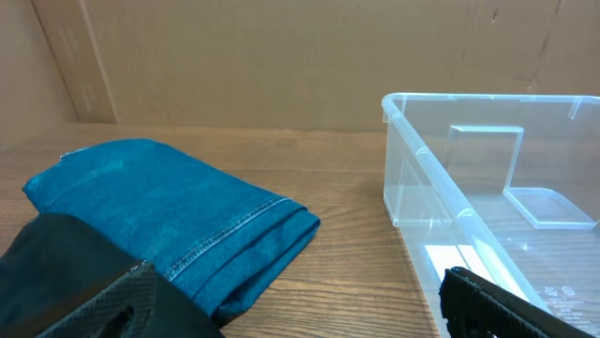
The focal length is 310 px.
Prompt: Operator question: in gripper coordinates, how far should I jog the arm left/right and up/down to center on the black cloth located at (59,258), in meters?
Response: Shift 0.19 m left and 0.09 m down.

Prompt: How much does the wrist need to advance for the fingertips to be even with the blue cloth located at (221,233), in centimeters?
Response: Estimated 16 cm.

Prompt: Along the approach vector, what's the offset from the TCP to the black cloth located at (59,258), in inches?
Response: About 4 in, forward only.

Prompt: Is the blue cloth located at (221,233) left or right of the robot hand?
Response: Left, judging by the image.

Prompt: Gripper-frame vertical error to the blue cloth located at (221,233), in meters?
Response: Shift 0.11 m down.

